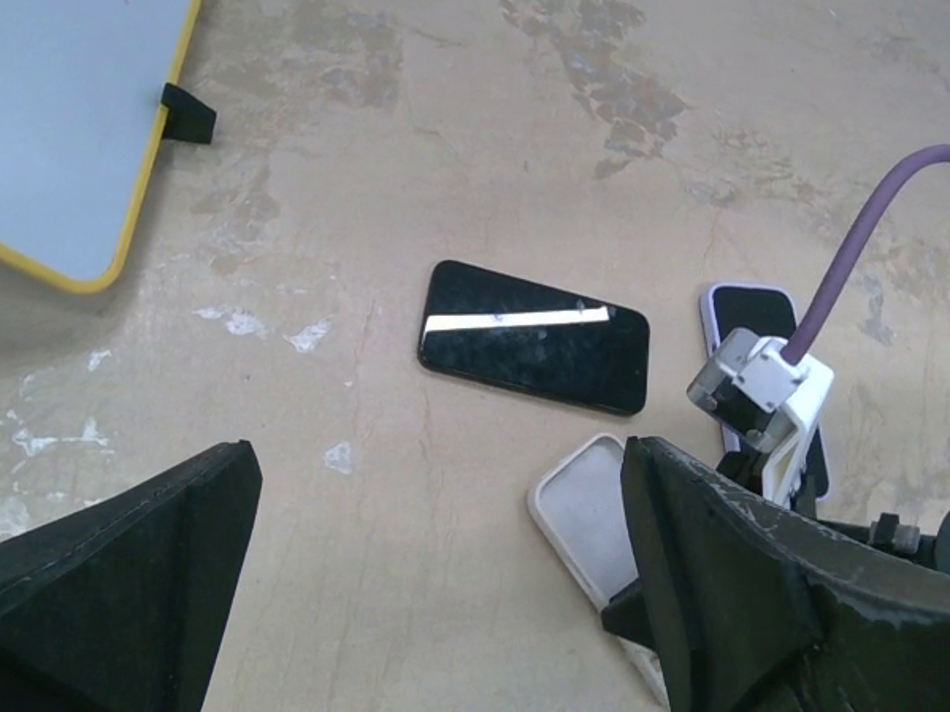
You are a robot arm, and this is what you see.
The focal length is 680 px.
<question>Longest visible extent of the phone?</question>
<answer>14.8 centimetres</answer>
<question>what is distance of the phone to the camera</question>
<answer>41.7 centimetres</answer>
